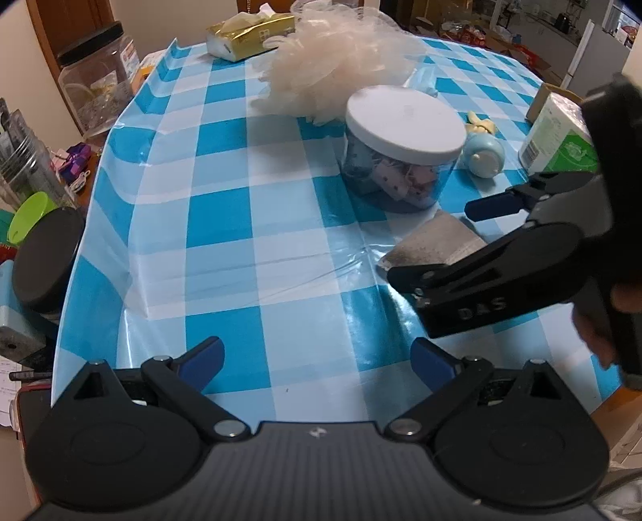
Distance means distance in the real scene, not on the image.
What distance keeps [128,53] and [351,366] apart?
0.433 meters

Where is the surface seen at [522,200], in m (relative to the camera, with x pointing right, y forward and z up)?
(0.157, 0.186, 0.053)

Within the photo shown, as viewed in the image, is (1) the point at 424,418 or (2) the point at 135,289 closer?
(1) the point at 424,418

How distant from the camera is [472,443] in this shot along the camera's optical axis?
0.049 meters

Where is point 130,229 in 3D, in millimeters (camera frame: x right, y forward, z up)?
(-163, 222, 35)

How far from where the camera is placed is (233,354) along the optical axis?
0.186 m

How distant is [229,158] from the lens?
273 millimetres

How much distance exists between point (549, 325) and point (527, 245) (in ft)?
0.480

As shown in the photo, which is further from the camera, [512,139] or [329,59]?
[512,139]

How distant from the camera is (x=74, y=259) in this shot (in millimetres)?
128

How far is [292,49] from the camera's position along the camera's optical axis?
0.206 metres

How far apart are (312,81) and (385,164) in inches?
3.65

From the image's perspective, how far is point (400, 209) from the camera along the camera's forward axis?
0.242 m

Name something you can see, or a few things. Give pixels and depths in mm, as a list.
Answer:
- tissue pack [249, 36]: 364 mm
- cloth [433, 244]: 205 mm

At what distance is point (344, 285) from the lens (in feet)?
0.697

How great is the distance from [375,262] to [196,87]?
36.5 centimetres

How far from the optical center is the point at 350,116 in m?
0.200

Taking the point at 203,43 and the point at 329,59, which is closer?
the point at 329,59
